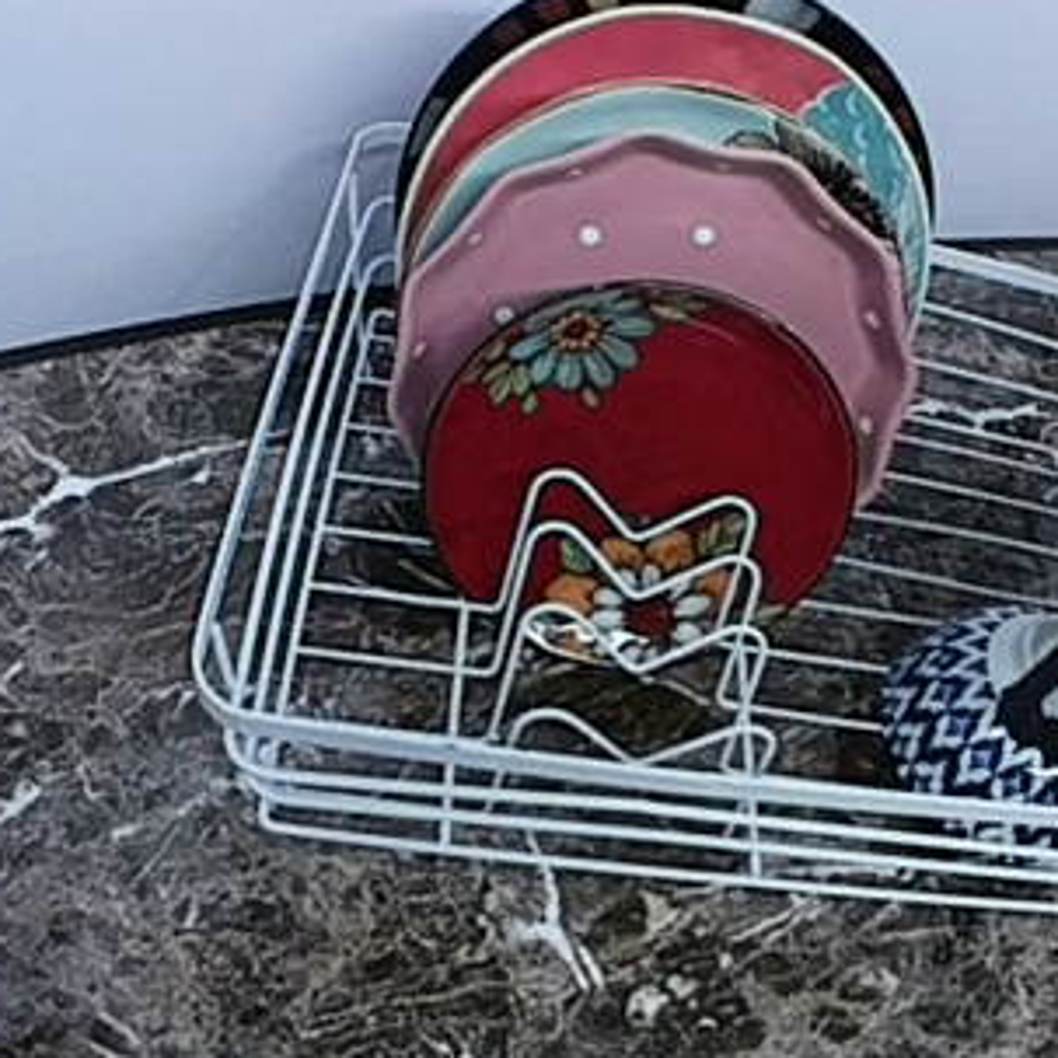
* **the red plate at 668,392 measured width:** 15.5 centimeters.
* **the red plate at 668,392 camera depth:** 41.7 centimeters.
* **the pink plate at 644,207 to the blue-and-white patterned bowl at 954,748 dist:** 22.7 centimeters.
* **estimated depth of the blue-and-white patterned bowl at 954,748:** 43.9 centimeters.
